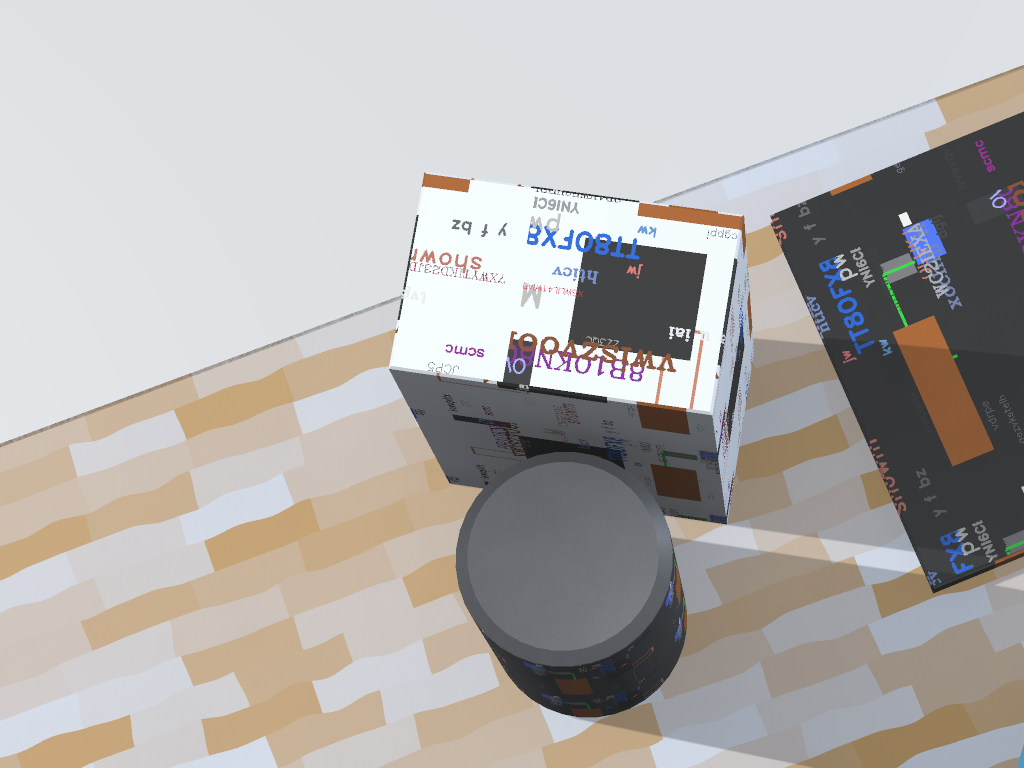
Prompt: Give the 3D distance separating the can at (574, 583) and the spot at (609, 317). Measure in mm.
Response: 84

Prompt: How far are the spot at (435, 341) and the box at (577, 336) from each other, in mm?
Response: 42

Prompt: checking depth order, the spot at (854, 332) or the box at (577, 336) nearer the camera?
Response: box at (577, 336)

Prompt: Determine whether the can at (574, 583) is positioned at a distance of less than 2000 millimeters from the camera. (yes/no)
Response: yes

